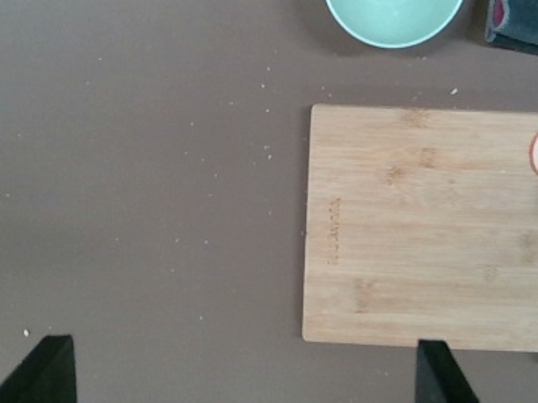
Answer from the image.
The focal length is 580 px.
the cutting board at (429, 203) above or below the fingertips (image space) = above
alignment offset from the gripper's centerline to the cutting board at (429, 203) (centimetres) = right 14.7; down 4.2
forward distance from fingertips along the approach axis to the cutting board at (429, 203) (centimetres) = 37.9
